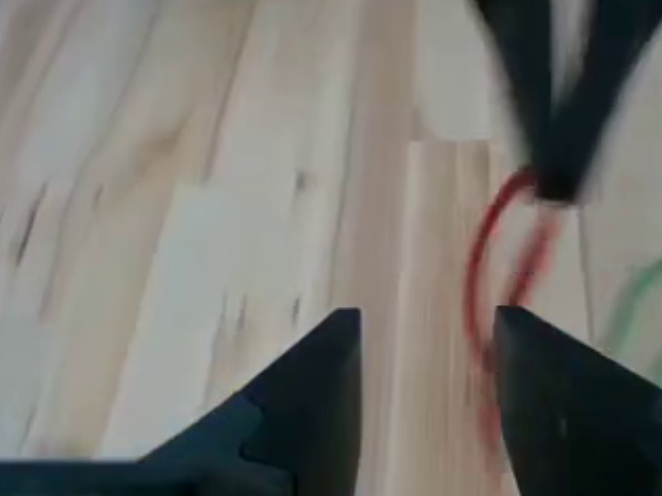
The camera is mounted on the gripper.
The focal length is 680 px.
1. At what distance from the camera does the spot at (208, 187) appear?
38.6 cm
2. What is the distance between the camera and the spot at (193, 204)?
38.2 cm
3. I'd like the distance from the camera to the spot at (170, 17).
46.9 cm
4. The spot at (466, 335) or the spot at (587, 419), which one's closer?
the spot at (587, 419)
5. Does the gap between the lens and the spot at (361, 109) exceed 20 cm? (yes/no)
yes
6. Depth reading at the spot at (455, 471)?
28.5 cm
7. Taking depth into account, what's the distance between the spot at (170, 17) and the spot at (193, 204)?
16.4 cm
